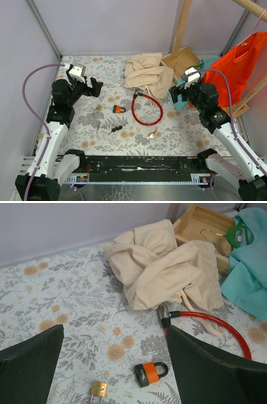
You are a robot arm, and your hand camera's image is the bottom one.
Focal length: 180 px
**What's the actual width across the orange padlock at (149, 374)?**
About 42 mm across.

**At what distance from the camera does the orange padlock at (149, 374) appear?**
376 mm.

